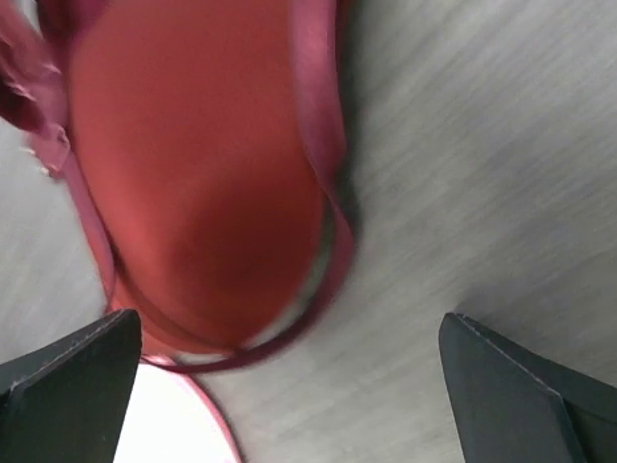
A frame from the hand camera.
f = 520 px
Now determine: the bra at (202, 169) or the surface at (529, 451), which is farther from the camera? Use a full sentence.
Of the two, the bra at (202, 169) and the surface at (529, 451), the farther is the bra at (202, 169).

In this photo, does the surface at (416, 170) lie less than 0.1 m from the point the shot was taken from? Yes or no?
no

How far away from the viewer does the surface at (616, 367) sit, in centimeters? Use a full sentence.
In this image, the depth of the surface at (616, 367) is roughly 12.8 cm.

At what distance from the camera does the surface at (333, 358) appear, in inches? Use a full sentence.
Relative to the camera, the surface at (333, 358) sits at a depth of 7.2 in.

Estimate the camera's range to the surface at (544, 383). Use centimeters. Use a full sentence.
The distance between the lens and the surface at (544, 383) is 9.2 cm.

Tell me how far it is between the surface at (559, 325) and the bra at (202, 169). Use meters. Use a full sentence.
Measured in 3D, the distance from the surface at (559, 325) to the bra at (202, 169) is 0.106 m.

